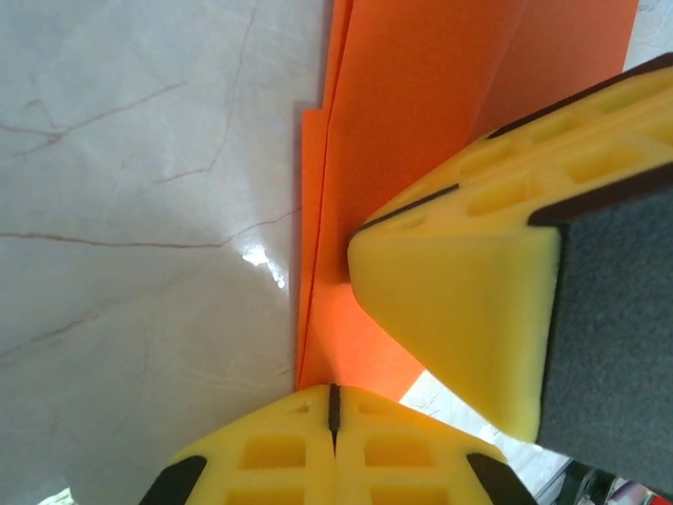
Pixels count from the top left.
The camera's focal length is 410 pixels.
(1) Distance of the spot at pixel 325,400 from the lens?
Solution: 8.2 cm from the camera.
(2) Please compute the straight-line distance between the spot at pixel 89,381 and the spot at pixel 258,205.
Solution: About 3.6 cm, straight-line.
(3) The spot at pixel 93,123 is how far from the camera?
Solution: That's 5.0 cm.
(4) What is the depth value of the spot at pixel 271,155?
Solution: Looks like 6.5 cm.
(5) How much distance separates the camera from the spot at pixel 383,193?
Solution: Roughly 8.1 cm from the viewpoint.
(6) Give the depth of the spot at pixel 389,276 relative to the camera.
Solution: About 6.8 cm.
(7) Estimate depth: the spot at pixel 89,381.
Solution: About 6.0 cm from the camera.
